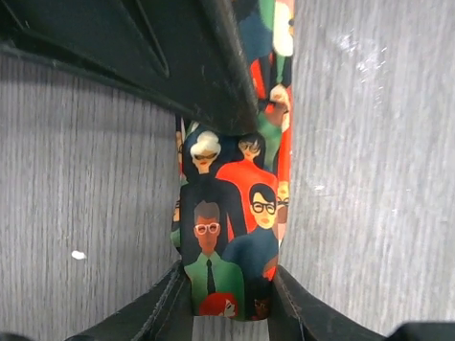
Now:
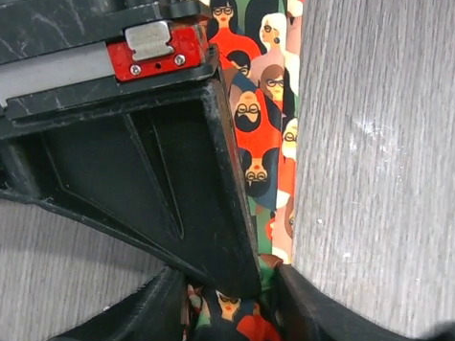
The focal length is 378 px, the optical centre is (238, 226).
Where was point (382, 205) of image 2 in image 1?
[358, 131]
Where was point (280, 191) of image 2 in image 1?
moved
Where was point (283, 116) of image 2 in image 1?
moved
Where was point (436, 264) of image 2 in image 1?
[415, 194]
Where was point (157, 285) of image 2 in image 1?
on the gripper
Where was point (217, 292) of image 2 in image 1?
moved
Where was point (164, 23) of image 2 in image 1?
out of view
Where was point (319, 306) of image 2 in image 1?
on the gripper
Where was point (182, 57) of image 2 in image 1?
out of view
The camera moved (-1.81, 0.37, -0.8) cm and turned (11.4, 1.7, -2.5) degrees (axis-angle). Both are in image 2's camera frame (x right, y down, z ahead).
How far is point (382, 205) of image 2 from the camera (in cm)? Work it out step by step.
Same point in image 1: (358, 131)
Lens distortion: small
With the camera's turn undone = (358, 131) rotated by (-11.4, -1.7, 2.5) degrees = (345, 213)
Parallax in x = 345 - 382 = -37 px
Pixels from centre = 345 - 238 = 107 px
Depth = (focal length · move right - pixels from centre · move ahead) / parallax = (378 · (-1.81) - 107 · (-0.8)) / (-37) = (-684.18 - (-85.6)) / (-37) = -598.58 / (-37) = 16.2 cm
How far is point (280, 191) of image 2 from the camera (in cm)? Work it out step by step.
Same point in image 1: it moved, so can't triangulate
Depth by eye ≈ 14.3 cm
